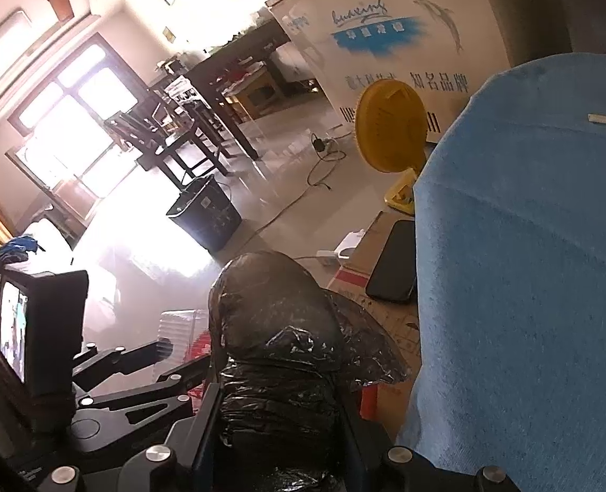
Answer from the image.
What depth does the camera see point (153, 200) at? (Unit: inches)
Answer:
approximately 111.1 in
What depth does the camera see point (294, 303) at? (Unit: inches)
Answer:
approximately 4.1 in
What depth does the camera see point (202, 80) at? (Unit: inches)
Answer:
approximately 71.8 in
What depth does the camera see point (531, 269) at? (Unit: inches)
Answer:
approximately 5.8 in
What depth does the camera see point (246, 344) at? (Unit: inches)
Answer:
approximately 3.7 in
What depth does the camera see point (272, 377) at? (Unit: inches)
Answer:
approximately 3.5 in
